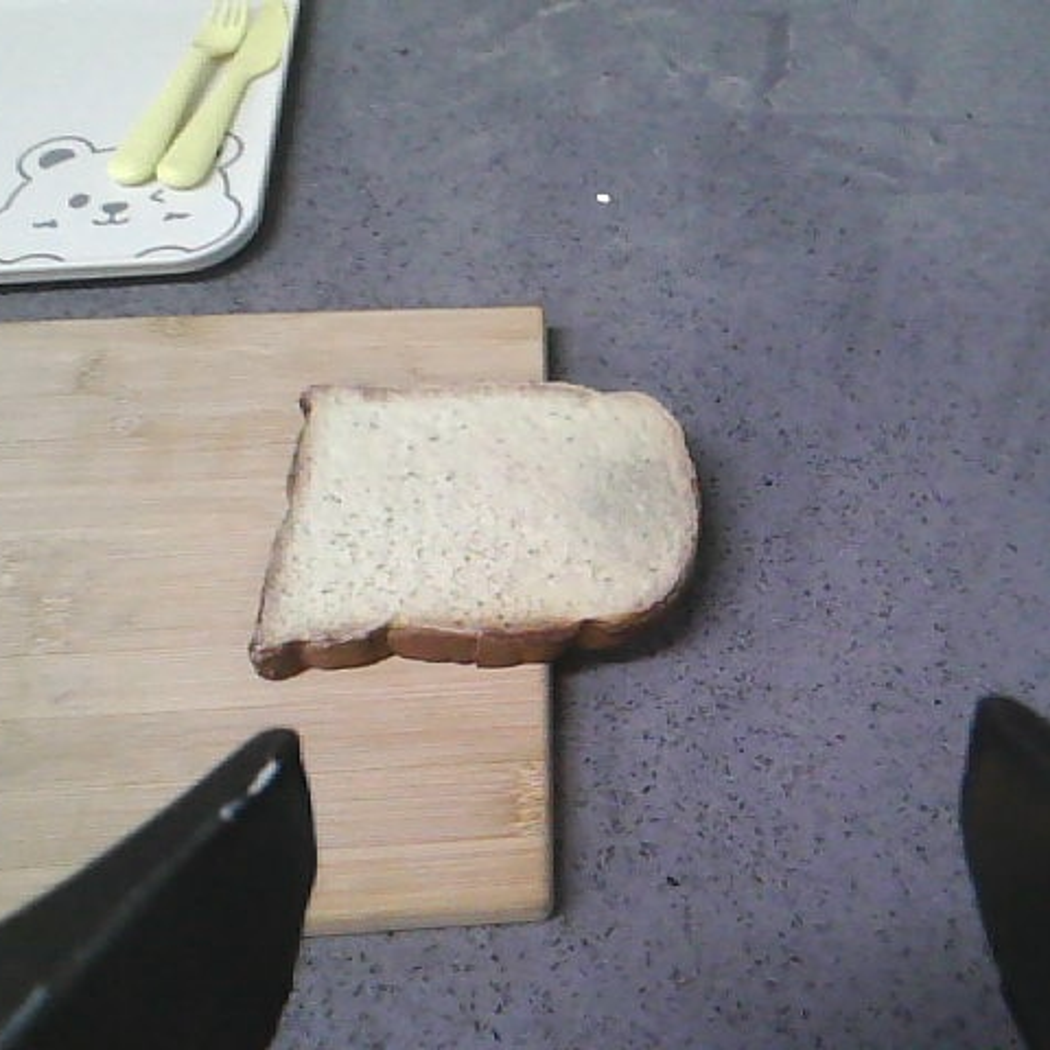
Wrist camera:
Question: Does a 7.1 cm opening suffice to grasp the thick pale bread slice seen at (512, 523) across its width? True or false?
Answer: false

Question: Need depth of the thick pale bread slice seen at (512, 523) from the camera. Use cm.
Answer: Roughly 35.2 cm from the viewpoint.

